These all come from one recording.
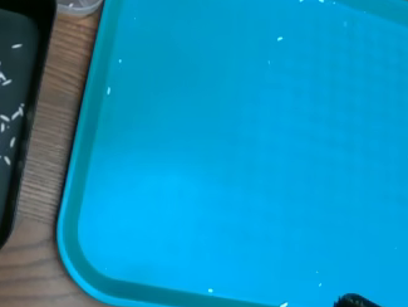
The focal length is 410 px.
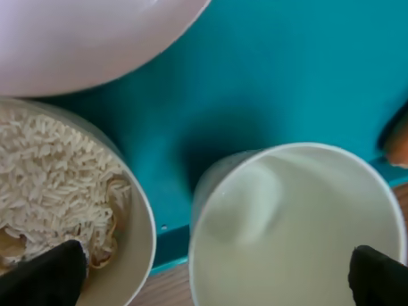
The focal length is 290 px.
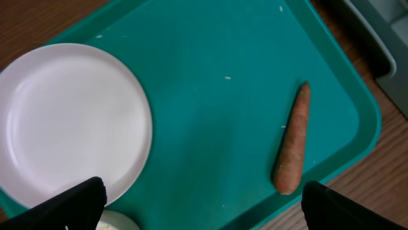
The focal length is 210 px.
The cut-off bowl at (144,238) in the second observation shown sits 13.9cm from the camera.
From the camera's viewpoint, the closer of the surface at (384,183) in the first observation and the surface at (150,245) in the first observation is the surface at (150,245) in the first observation.
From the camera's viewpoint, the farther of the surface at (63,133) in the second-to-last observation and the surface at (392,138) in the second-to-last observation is the surface at (392,138) in the second-to-last observation.
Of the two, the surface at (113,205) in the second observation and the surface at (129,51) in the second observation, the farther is the surface at (113,205) in the second observation.
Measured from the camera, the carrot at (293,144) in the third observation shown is 22.2cm away.
